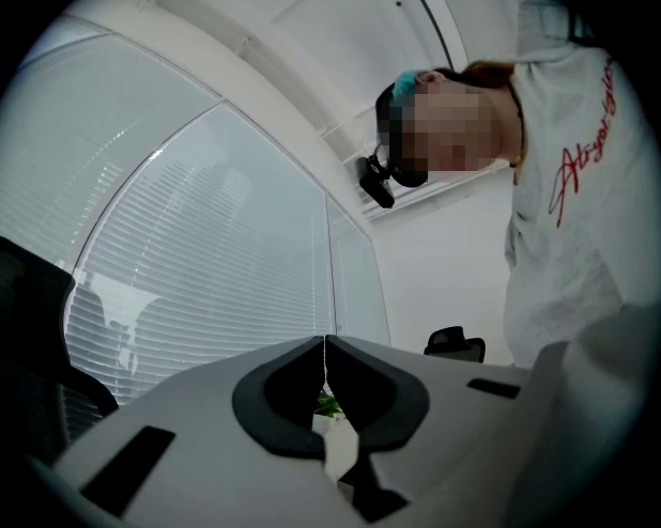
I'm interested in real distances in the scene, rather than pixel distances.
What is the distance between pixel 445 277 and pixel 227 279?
84.24 inches

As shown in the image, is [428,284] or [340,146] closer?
[428,284]

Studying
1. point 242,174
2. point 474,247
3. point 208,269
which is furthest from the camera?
point 474,247

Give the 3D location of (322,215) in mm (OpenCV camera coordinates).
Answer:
(-63, -389, 1246)

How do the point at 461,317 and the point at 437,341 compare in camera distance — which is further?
the point at 461,317

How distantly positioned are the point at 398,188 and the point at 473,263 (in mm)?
1335

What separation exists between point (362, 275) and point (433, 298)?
3.219 ft

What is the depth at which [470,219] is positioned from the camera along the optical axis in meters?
1.742

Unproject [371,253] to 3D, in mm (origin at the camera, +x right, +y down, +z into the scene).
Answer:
(531, -131, 2034)

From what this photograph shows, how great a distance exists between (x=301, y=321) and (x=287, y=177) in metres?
0.915

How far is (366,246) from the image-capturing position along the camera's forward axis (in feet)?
6.386

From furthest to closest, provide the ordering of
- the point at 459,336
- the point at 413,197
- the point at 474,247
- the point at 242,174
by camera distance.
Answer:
the point at 413,197 → the point at 474,247 → the point at 459,336 → the point at 242,174

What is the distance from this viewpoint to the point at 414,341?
163.8cm

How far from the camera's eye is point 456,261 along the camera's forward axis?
5.599ft

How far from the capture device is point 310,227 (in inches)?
41.57

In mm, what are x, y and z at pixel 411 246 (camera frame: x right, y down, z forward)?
(1131, -245, 2114)

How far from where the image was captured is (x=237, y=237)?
584 mm

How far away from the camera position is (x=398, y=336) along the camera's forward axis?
5.744 feet

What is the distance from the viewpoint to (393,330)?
5.925ft

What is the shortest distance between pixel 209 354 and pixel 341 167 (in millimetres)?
2587

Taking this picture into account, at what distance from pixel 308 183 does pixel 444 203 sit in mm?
2061

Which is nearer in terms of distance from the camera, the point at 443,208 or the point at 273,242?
the point at 273,242

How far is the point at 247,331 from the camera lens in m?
0.503
